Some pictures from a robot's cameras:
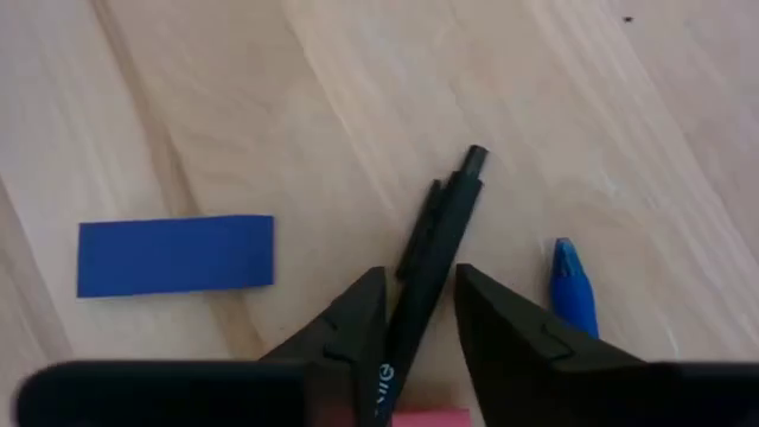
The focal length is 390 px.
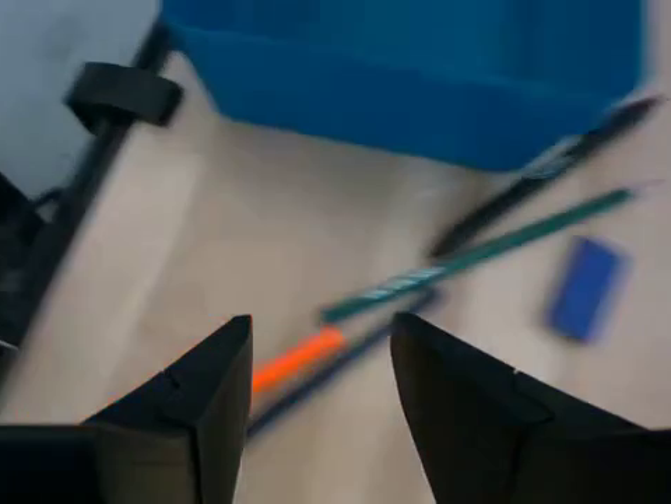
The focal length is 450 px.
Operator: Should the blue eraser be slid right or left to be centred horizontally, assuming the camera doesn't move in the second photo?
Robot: left
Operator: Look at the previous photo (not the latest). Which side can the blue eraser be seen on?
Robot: left
